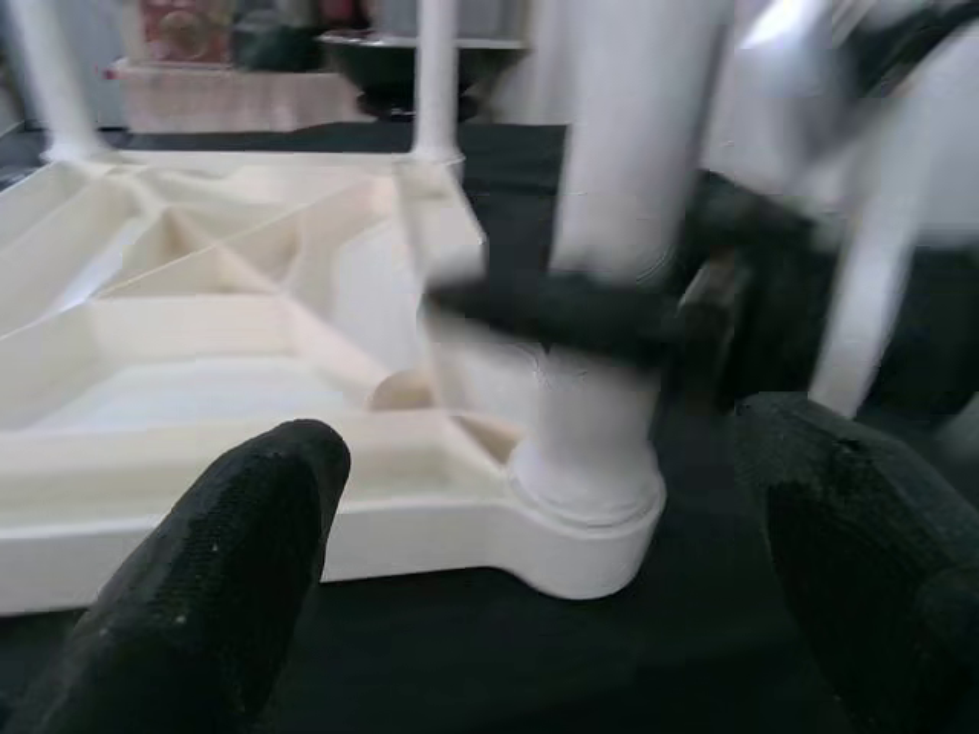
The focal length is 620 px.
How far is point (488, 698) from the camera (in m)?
0.177
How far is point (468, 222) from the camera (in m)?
0.462
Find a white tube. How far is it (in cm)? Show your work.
Position in the image: (436, 69)
Edges: (416, 86), (458, 86)
Apparent size = 458 - 416 = 42 px
Physical size ~ 4.0 cm
Distance from the camera = focal length * physical size / apparent size = 620 * 4.0 / 42 = 59.0 cm
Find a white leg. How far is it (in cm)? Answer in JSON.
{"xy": [586, 462], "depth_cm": 19.8}
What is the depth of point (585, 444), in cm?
19.5
